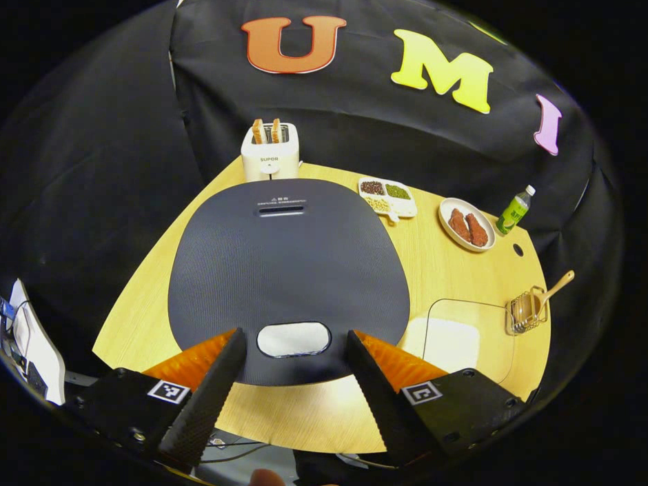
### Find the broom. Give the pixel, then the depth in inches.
There isn't a broom in this view.

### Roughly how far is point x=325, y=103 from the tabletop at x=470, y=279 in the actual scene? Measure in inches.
25.2 inches

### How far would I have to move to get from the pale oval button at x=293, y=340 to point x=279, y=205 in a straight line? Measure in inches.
5.8 inches

